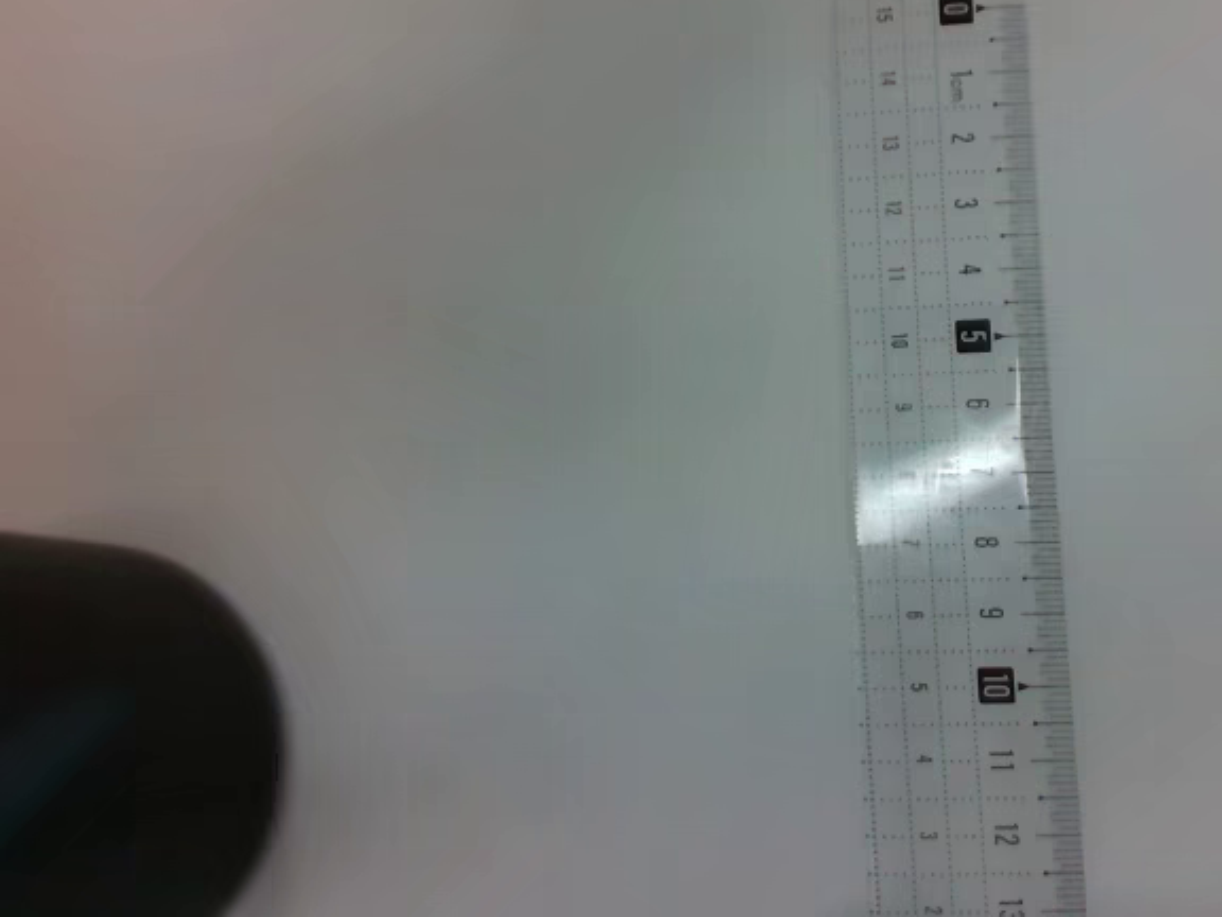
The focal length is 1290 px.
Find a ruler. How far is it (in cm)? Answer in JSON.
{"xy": [959, 472], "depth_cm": 23.9}
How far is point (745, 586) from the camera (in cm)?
24.0
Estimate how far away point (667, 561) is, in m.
0.243
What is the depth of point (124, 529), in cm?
25.6
